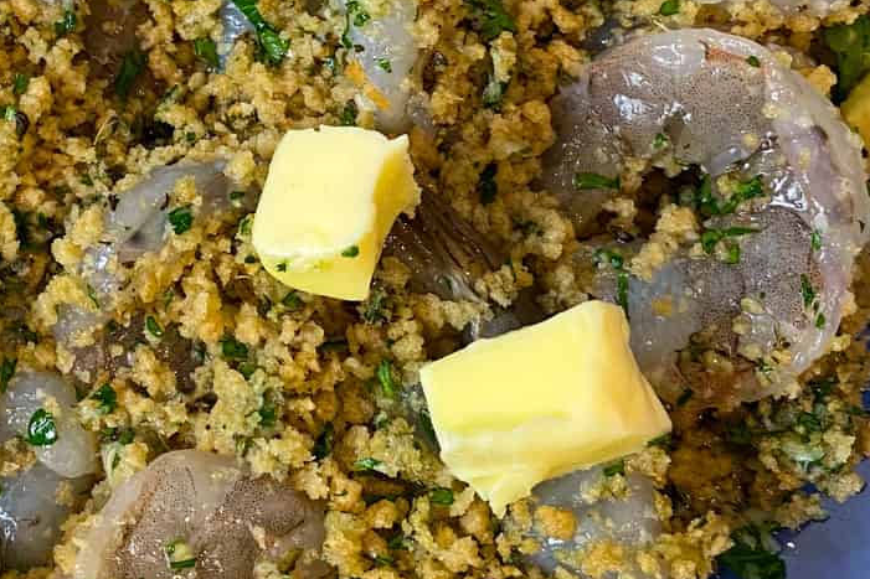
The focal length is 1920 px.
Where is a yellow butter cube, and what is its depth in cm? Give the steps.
Location: (541, 402)
Edges: (436, 438), (641, 371)
Size in the image = sqrt((641 - 436)^2 + (438 - 371)^2) = 216 px
Real size ≈ 3.0 cm
Depth = focal length * real size / size in the image = 1920 * 3.0 / 216 = 26.7 cm
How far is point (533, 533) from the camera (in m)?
0.277
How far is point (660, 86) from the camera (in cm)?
28.4
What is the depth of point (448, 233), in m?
0.281
